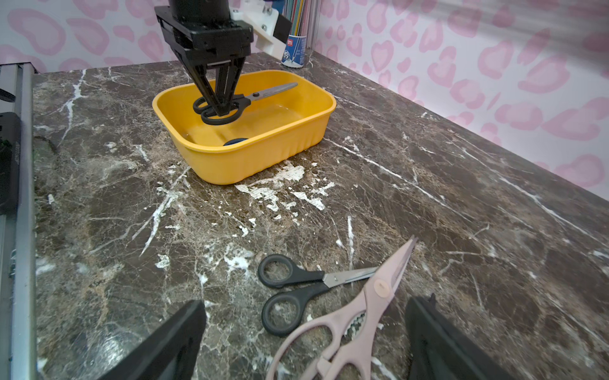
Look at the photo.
**From the tips of the fingers, how far forward along the approach axis is the black scissors at (242, 102) (meters)? Round it.**
0.26

**How far does the black scissors at (242, 102) sit to either side of the jaws (meters)? Round it.**
left: 0.09

**What tool-frame translation puts the tip on the yellow storage box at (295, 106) (meters)? Round it.**
left: 0.02, up: 0.04 and forward: 0.38

**In the direction the gripper is pointing, how far off is the small scissors at (299, 296) (meters)? Round it.**
0.07

**in gripper-cam coordinates, is the black scissors at (242, 102) an up move or a down move?**
up

